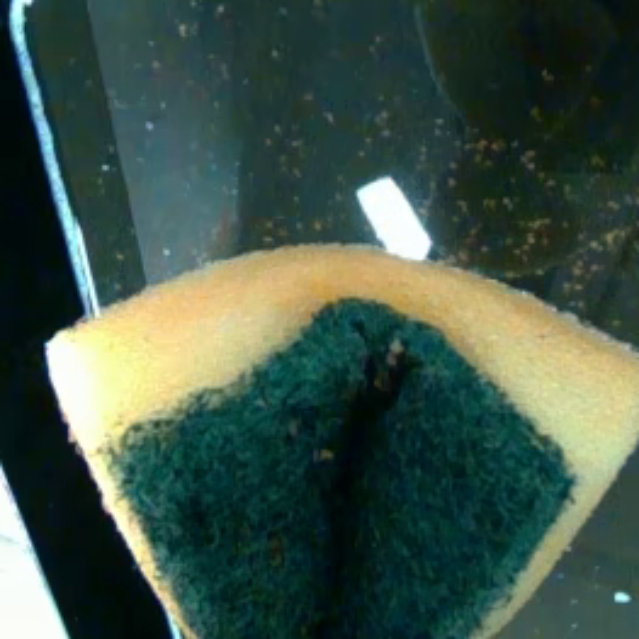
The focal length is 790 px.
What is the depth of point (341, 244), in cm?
17.3
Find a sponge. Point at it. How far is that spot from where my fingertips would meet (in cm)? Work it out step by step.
Where the fingertips would meet: at (308, 622), depth ≈ 9.5 cm
Sponge: at (355, 426), depth ≈ 7.2 cm
Ahead = object depth - fingertip depth = 7.2 - 9.5 = -2.3 cm
Right of the fingertips ≈ 0.5 cm
Down from the fingertips ≈ -2.6 cm
Distance = √(ahead² + right² + down²) = √((-2.3)² + 0.5² + (-2.6)²) = 3.5 cm
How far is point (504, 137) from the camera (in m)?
0.151
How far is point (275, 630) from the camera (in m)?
0.067
